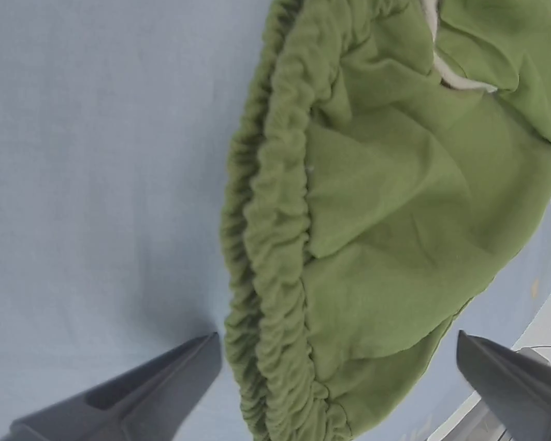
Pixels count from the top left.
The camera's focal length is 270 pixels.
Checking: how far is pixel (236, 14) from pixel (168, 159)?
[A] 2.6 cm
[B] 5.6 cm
B
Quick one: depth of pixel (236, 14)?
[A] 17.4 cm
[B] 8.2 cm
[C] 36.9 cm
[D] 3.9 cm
B
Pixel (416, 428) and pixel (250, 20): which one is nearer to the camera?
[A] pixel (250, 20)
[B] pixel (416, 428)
A
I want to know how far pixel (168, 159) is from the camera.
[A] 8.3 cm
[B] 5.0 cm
A
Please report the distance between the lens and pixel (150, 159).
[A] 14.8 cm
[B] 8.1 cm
B
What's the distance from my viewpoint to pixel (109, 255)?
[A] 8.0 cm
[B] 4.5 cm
A
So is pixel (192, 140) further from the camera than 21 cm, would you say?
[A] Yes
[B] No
B
